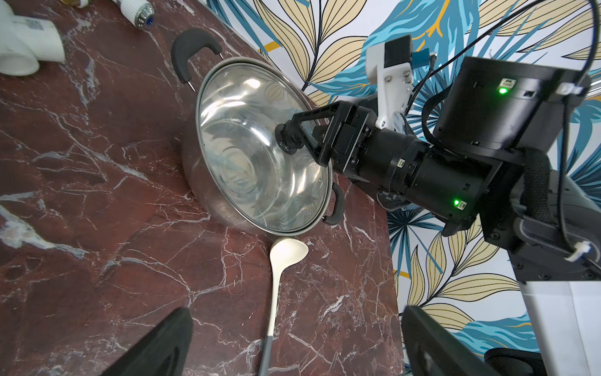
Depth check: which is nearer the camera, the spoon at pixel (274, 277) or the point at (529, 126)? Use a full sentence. Between the spoon at pixel (274, 277) and the point at (529, 126), the one closer to the camera is the point at (529, 126).
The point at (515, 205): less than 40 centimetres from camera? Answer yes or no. yes
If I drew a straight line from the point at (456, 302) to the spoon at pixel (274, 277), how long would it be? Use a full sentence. The spoon at pixel (274, 277) lies at a distance from the point at (456, 302) of about 64.0 centimetres.
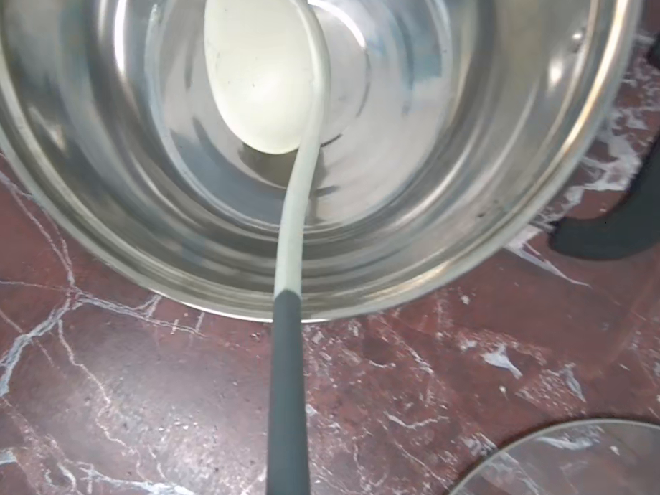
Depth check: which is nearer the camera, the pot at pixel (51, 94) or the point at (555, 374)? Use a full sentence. Between the pot at pixel (51, 94) and the point at (555, 374), the one closer to the camera is the pot at pixel (51, 94).
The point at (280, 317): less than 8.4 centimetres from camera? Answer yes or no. no
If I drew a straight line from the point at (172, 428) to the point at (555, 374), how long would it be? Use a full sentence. The point at (555, 374) lies at a distance from the point at (172, 428) of about 24.0 centimetres.
